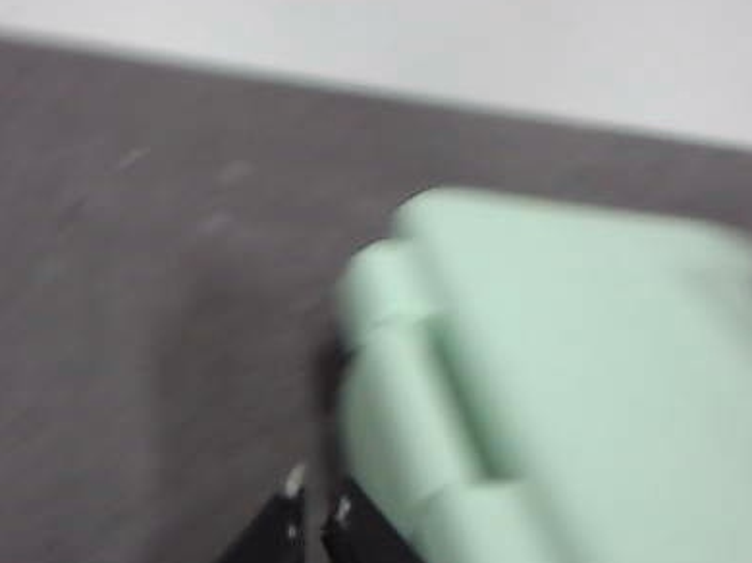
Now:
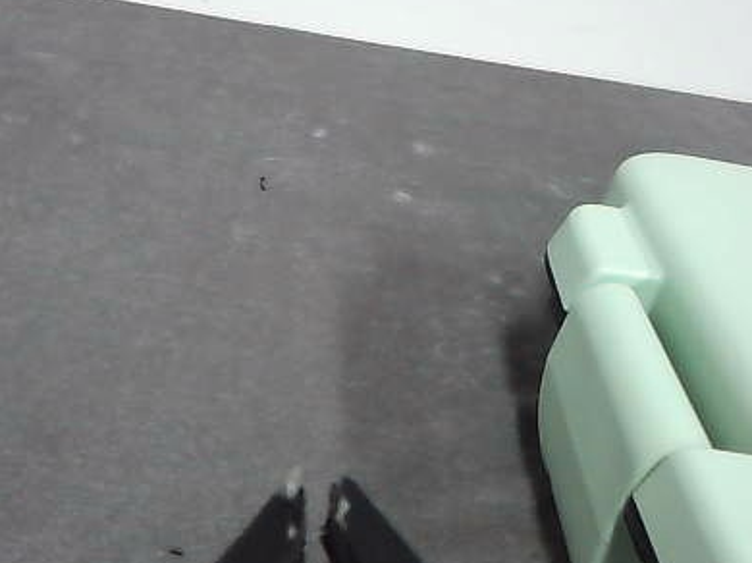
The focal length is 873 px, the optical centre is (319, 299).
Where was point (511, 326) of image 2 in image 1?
[318, 352]
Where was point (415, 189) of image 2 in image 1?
[223, 217]
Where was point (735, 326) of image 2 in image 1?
[497, 363]
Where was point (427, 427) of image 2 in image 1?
[240, 457]
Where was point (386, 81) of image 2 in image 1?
[196, 102]
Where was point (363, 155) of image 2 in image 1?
[175, 181]
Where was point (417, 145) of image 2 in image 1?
[227, 170]
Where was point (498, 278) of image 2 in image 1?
[305, 304]
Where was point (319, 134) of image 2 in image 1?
[129, 159]
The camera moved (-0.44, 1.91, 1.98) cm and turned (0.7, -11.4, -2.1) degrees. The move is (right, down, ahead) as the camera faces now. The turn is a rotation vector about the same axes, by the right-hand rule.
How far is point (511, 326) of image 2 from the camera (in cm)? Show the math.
Match in image 1: (318, 352)
Lens distortion: small
Without the rotation = (318, 352) rotated by (-0.7, 11.4, 2.1) degrees = (492, 367)
Parallax in y = 367 - 326 = 41 px
Pixels from centre = 367 - 299 = 68 px
Depth = (focal length × move down - pixels from centre × move ahead) / parallax = (873 × 1.91 - 68 × 1.98) / 41 = (1667.43 - 134.64) / 41 = 1532.79 / 41 = 37.4 cm
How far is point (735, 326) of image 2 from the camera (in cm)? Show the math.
Match in image 1: (497, 363)
Lens distortion: small
Without the rotation = (497, 363) rotated by (-0.7, 11.4, 2.1) degrees = (686, 388)
Parallax in y = 388 - 326 = 62 px
Pixels from centre = 388 - 299 = 89 px
Depth = (focal length × move down - pixels from centre × move ahead) / parallax = (873 × 1.91 - 89 × 1.98) / 62 = (1667.43 - 176.22) / 62 = 1491.21 / 62 = 24.1 cm
